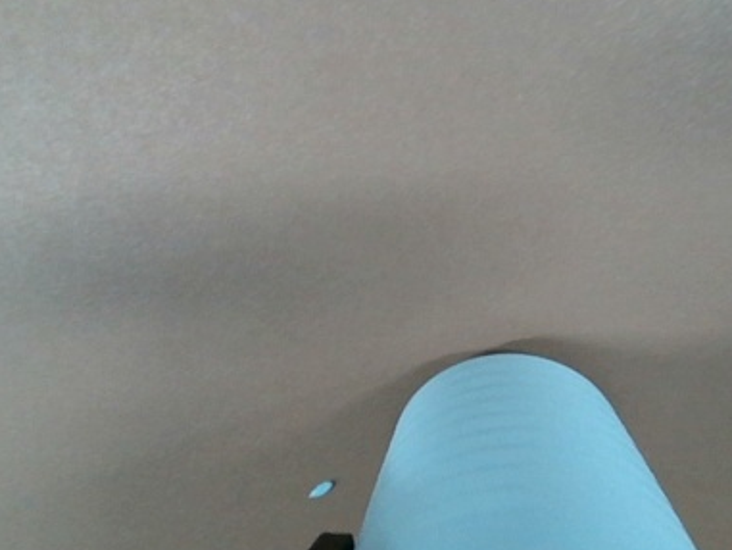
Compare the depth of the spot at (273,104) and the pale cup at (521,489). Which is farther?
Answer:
The spot at (273,104)
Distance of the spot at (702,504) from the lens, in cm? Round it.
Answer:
19 centimetres
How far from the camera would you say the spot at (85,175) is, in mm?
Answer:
191 millimetres
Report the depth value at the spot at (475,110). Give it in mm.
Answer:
173 millimetres
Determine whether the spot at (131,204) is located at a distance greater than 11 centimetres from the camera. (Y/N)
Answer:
Y
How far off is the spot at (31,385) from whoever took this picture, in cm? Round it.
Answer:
21 centimetres
